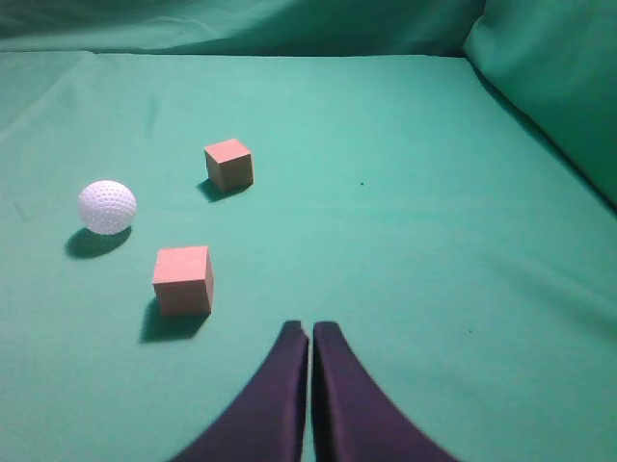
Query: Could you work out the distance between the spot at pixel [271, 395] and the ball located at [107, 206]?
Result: About 28.7 centimeters.
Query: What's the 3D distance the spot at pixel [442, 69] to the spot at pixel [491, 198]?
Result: About 28.7 centimeters.
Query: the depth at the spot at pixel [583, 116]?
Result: About 41.8 centimeters.
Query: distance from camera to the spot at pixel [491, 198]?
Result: About 39.4 centimeters.
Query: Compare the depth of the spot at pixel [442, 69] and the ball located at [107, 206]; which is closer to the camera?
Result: The ball located at [107, 206].
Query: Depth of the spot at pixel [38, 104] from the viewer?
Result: About 53.9 centimeters.
